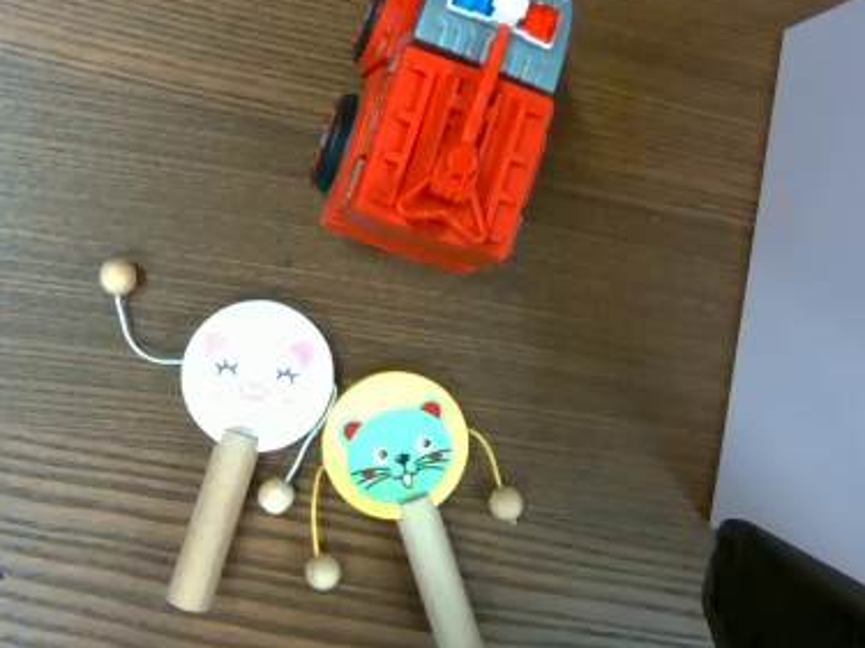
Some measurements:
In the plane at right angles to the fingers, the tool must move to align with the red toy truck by 2.0cm right and 1.6cm up.
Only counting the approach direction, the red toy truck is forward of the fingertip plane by 11.8cm.
